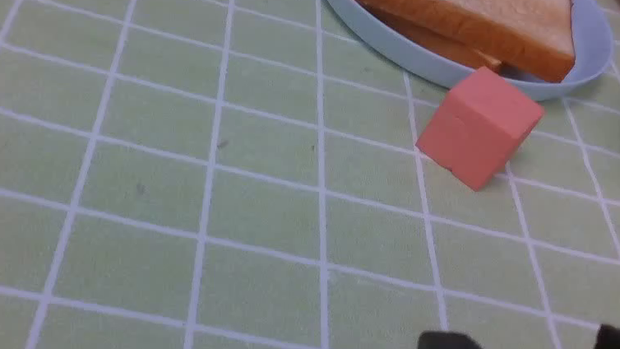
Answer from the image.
(1) What is the distance between the camera and the toast plate located at (x=595, y=44)? A rough figure will do.
Solution: 19 inches
(2) What is the distance between the camera and the surface at (x=186, y=295)? A rough figure will do.
Solution: 10 inches
(3) What is the distance between the camera and the surface at (x=212, y=51)? A rough figure will do.
Solution: 15 inches
(4) What is the distance between the camera and the surface at (x=43, y=256)? A rough figure will do.
Solution: 10 inches
(5) What is the distance between the camera and the surface at (x=69, y=292)? A rough figure will do.
Solution: 10 inches
(6) What is the distance between the camera and the surface at (x=238, y=342)? A rough figure will do.
Solution: 10 inches
(7) Tell me the distance between the surface at (x=238, y=342) and the surface at (x=514, y=186). A rough figure will do.
Solution: 7 inches
(8) how far the toast plate located at (x=595, y=44) from the surface at (x=248, y=252)
A rough figure will do.
Solution: 11 inches
